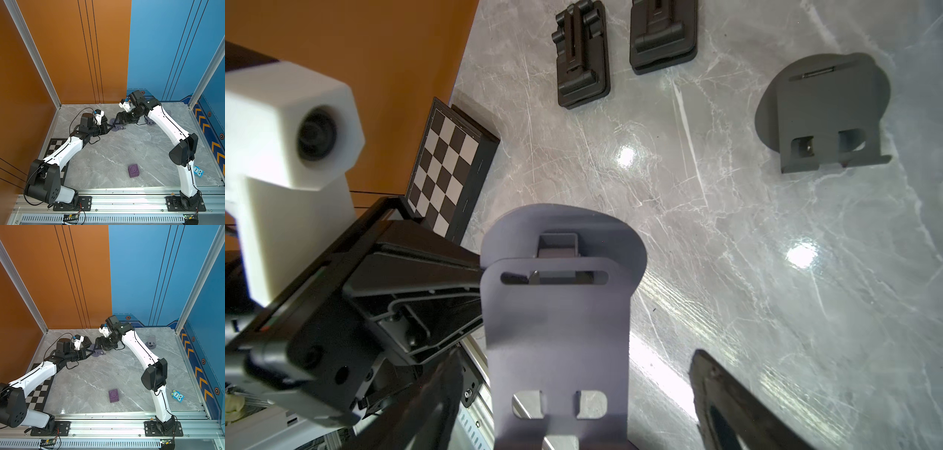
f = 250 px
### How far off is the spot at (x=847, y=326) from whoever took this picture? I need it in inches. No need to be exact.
Approx. 8 in

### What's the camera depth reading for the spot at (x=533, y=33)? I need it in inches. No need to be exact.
Approx. 15 in

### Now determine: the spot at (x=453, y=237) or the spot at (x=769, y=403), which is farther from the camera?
The spot at (x=453, y=237)

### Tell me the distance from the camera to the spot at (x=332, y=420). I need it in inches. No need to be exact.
Approx. 5 in

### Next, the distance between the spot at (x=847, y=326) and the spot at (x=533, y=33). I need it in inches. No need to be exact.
Approx. 19 in

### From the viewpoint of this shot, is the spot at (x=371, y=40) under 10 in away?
No

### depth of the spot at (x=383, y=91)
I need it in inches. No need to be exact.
Approx. 19 in

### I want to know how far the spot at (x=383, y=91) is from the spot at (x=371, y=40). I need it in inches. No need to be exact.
Approx. 3 in

